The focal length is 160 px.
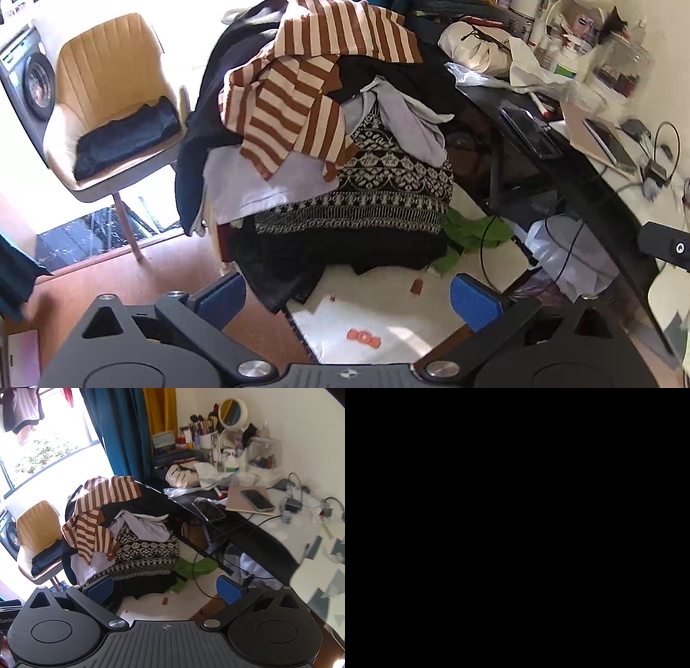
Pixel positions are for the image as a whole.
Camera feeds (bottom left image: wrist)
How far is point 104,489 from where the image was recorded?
0.631m

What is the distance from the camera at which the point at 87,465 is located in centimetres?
208.7

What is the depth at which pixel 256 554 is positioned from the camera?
0.439 m

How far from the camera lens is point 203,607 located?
56.9 cm

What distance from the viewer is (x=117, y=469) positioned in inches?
38.29

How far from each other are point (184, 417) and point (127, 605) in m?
1.219

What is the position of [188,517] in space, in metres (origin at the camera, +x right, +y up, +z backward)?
(0.166, 0.146, -1.130)

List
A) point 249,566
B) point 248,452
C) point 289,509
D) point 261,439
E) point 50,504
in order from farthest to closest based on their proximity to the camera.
point 50,504
point 249,566
point 248,452
point 261,439
point 289,509

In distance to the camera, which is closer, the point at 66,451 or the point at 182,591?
the point at 182,591

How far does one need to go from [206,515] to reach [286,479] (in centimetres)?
57.6

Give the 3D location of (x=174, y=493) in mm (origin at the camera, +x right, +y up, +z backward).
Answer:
(46, 211, -747)

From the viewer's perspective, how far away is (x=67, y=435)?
1.716 metres

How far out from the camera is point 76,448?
1.912 metres

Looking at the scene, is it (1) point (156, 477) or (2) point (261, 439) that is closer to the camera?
(2) point (261, 439)

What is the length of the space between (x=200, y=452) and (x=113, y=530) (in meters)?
0.724

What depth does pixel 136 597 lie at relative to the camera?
64.3 cm

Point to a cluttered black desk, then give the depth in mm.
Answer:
(248, 526), 486 mm

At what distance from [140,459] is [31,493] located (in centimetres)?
204.3

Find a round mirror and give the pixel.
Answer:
(231, 415)

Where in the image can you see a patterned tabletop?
[323, 573]
